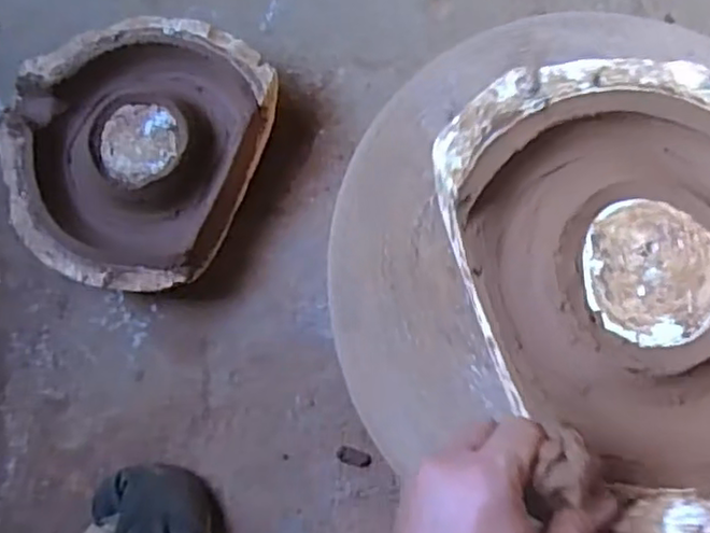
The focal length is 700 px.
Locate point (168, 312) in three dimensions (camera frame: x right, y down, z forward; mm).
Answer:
(-198, 44, 783)

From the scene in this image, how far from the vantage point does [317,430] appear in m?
0.758

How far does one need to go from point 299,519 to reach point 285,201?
0.326 metres

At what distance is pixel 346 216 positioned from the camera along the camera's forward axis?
496 mm

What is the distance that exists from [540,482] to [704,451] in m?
0.122

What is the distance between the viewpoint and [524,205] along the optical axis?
1.506 feet

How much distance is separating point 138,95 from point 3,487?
414 mm

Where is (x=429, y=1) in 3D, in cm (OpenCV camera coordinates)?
(9.5, -33.3, 83.7)

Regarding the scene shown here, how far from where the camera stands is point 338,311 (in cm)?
48.8

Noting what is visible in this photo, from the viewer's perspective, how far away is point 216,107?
0.771 m

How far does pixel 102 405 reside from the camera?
772 mm

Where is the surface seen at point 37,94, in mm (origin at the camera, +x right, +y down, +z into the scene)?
(-338, -189, 755)

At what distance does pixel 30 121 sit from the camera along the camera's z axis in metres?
0.755

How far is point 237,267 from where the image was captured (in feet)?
2.575

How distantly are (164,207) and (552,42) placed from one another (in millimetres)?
438

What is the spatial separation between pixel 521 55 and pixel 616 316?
21.1 cm

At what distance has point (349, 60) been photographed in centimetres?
83.3

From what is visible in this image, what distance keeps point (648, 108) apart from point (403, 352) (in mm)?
236
